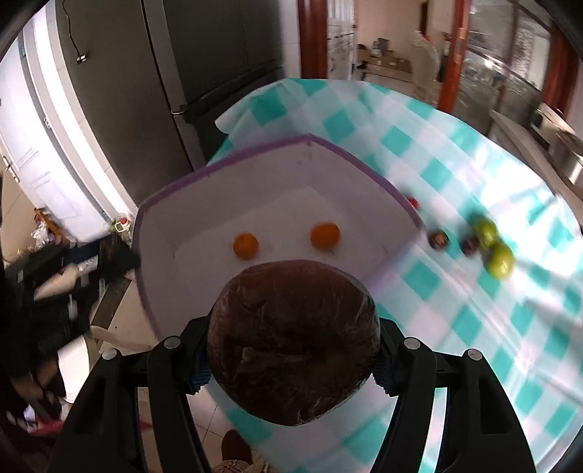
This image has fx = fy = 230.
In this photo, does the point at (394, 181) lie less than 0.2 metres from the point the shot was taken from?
nope
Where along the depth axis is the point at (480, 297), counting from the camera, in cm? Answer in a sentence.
Relative to the camera, the point at (480, 297) sits at a depth of 28.4 centimetres.
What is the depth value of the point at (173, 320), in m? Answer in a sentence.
In camera coordinates, the point at (173, 320) has a depth of 0.233 metres.
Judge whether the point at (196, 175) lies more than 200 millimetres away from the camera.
yep
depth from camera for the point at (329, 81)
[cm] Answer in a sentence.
From where the picture was taken, the point at (329, 81) is about 35.0 centimetres away.
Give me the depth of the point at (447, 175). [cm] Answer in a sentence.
The camera sees the point at (447, 175) at a depth of 38.5 centimetres.
